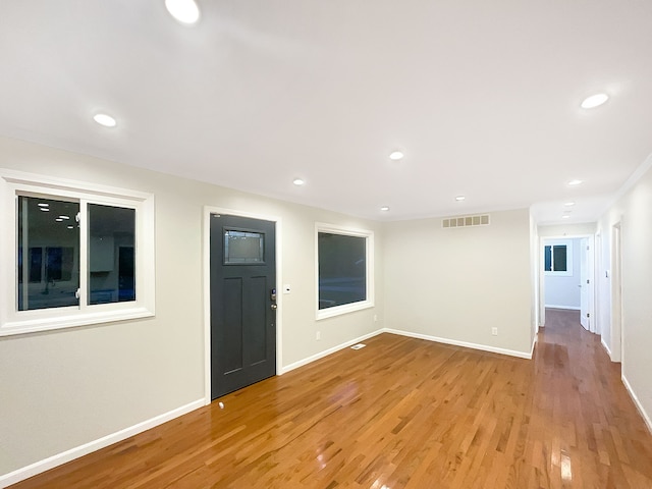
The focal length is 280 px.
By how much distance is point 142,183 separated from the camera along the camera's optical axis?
262cm

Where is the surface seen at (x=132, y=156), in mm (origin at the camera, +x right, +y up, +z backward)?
(-1655, 755, -2418)

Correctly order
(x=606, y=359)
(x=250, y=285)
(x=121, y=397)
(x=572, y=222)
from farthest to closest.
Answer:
(x=572, y=222), (x=606, y=359), (x=250, y=285), (x=121, y=397)

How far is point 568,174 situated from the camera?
2895 mm

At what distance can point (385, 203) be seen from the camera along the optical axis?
4.38 metres

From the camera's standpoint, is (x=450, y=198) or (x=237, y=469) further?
(x=450, y=198)

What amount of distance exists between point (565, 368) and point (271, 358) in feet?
13.6

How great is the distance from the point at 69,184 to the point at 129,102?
114 cm

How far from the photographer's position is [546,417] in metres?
2.76

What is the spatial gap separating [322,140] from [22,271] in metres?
2.38

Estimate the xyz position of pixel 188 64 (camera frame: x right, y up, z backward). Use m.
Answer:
(-0.63, 0.82, -1.29)

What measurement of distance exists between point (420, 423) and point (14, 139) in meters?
4.01

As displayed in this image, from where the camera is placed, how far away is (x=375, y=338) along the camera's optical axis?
5.50 metres

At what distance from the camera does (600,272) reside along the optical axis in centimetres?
530

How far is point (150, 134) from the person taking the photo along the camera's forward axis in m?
2.03

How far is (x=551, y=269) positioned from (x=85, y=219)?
11.4m

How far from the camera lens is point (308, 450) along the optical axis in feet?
7.51

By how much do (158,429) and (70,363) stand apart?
97 centimetres

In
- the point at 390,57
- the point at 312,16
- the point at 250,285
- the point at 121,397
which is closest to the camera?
the point at 312,16

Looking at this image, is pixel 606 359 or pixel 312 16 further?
pixel 606 359

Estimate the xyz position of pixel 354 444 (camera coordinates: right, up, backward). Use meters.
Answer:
(0.24, -1.68, -2.37)

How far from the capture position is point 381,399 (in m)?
3.13

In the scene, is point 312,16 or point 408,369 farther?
point 408,369
